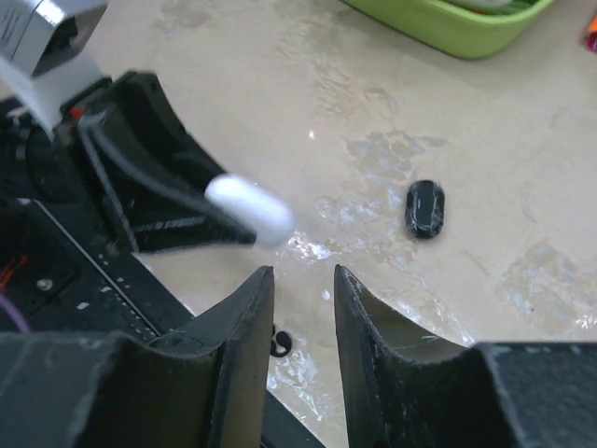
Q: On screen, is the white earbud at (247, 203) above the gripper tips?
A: yes
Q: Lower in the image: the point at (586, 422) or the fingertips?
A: the point at (586, 422)
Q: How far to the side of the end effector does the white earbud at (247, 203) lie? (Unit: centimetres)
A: left by 3.7
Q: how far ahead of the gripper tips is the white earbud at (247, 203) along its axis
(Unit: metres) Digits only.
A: 0.088
